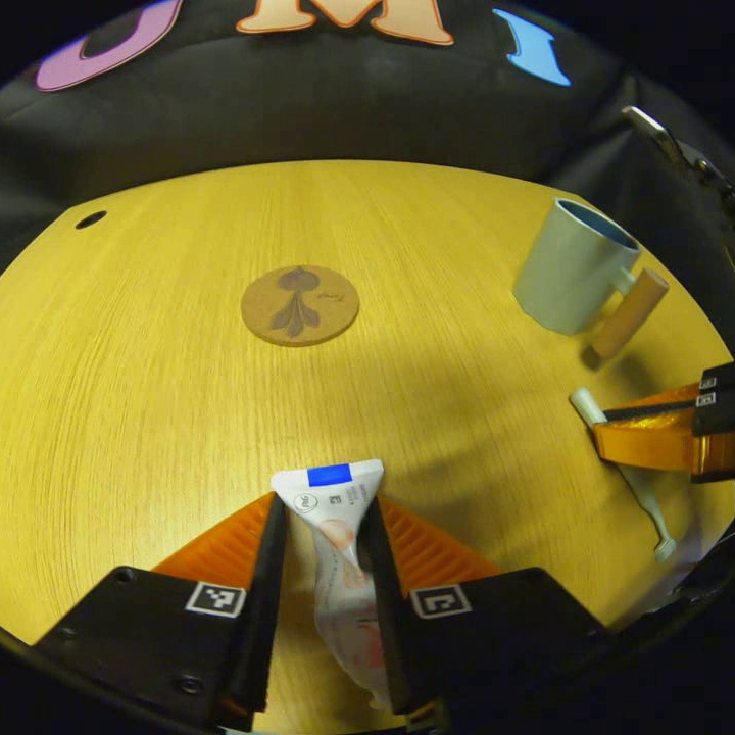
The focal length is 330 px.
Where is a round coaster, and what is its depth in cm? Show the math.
Pixel: (299, 302)
Edges: (241, 305), (358, 305)
Apparent span = 358 − 241 = 117 px
Physical span ≈ 7.4 cm
Depth = focal length × physical span ÷ apparent span = 330 × 7.4 ÷ 117 = 20.9 cm
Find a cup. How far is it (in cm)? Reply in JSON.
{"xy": [585, 251], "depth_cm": 13.6}
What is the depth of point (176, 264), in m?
0.239
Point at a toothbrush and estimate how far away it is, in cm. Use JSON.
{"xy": [585, 404], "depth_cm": 14.8}
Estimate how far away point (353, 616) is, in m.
0.093
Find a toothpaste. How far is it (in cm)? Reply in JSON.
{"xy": [326, 493], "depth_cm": 13.1}
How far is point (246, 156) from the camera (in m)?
0.415
